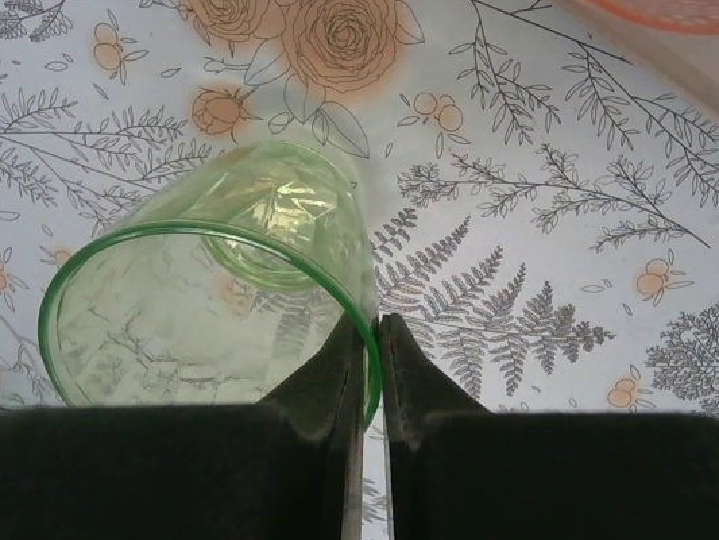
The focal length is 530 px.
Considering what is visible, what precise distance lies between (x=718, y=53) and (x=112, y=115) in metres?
0.22

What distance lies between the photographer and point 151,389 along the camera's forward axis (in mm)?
153

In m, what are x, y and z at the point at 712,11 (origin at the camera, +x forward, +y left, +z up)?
(0.158, -0.111, 0.081)

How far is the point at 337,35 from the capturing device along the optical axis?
0.18 meters

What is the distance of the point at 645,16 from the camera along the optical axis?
0.16m

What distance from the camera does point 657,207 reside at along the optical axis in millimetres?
193

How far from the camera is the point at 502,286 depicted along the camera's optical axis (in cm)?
21.9

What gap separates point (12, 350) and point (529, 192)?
0.874 feet

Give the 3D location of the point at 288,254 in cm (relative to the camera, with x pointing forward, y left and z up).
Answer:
(11.8, 1.6, 0.3)

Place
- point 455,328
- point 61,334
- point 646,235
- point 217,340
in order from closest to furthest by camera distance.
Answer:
point 61,334 < point 217,340 < point 646,235 < point 455,328

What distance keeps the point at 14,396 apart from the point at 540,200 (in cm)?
29.1

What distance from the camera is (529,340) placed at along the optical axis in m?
0.23

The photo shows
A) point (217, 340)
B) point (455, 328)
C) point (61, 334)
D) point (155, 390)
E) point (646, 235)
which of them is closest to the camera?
point (61, 334)

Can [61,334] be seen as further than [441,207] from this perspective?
No

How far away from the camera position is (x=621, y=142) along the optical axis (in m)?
0.18

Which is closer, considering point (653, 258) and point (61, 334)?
point (61, 334)

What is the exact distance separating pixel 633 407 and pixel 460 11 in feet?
0.61

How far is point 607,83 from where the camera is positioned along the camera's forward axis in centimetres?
17.6

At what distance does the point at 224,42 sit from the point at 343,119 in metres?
0.05

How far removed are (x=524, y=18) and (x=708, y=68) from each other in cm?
6.2

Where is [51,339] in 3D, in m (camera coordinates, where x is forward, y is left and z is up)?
(0.131, 0.074, -0.017)

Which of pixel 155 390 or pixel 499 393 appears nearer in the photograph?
pixel 155 390

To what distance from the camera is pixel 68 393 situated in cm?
13.7
